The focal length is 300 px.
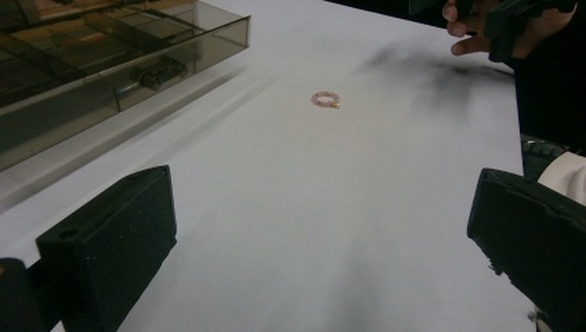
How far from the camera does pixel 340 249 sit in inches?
7.03

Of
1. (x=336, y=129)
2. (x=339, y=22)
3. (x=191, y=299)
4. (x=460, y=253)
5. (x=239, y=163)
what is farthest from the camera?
(x=339, y=22)

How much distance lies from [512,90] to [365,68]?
18.4 centimetres

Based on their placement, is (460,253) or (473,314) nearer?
(473,314)

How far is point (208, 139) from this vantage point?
0.238m

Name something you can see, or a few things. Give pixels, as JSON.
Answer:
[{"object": "ring", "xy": [326, 100]}, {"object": "drawer box", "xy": [104, 62]}]

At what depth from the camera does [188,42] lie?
223 millimetres

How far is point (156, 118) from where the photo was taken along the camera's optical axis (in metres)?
0.251

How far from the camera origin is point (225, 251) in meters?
0.170

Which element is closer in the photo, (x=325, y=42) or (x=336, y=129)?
(x=336, y=129)

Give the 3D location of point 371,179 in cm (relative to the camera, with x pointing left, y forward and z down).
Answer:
(-5.8, 22.5, 1.0)

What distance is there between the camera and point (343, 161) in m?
0.237

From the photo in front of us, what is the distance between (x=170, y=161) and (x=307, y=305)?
0.137 metres

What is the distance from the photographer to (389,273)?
0.561ft

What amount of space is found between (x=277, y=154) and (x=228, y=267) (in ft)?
0.325

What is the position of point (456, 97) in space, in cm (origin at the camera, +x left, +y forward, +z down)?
(-18.5, 33.7, -7.8)

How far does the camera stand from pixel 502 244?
2.72 inches

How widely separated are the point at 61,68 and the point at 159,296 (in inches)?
6.66
